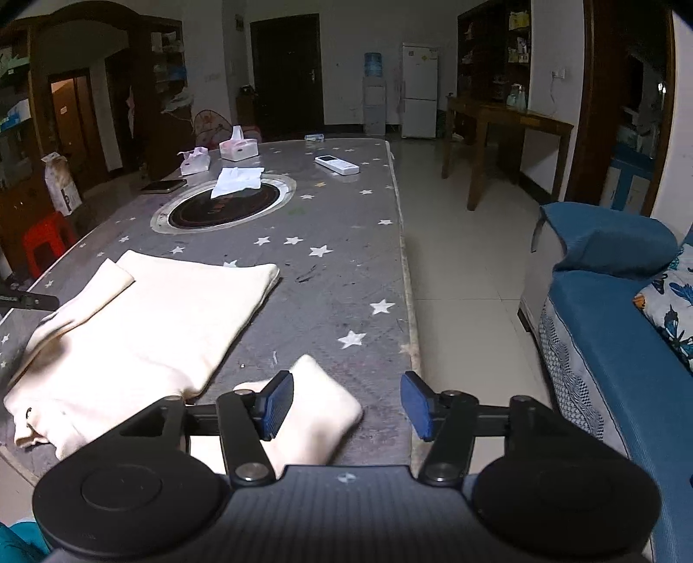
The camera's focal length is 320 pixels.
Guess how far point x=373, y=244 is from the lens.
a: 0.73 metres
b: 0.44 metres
b

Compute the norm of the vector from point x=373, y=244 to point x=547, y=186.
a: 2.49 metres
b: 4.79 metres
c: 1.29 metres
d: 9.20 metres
a

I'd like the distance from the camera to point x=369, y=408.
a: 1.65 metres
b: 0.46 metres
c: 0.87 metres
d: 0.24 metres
d

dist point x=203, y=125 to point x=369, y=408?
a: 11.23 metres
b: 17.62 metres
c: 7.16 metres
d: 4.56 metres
d

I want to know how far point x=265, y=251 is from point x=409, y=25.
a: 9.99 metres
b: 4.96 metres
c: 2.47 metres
b

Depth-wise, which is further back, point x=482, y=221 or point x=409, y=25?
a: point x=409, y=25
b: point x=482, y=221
a

